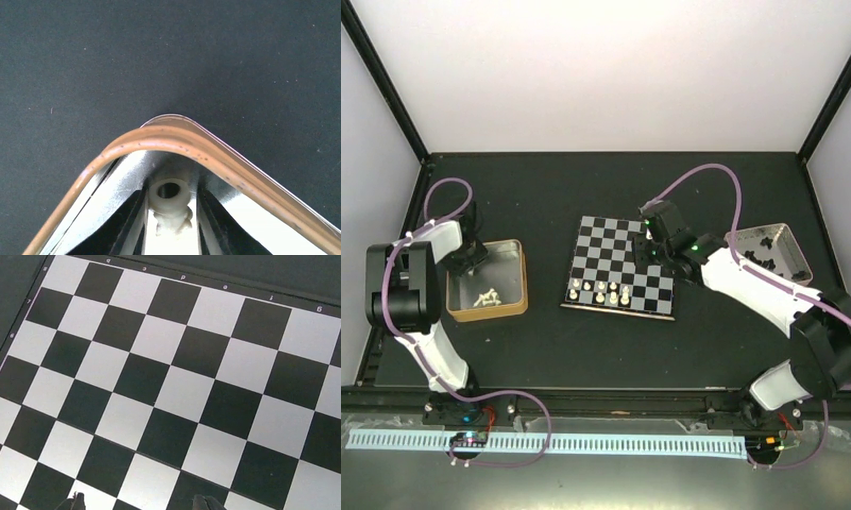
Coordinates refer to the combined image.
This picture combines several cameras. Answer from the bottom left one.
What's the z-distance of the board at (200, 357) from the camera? 23.2 cm.
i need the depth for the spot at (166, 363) 23.3 cm.
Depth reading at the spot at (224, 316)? 23.9 cm.
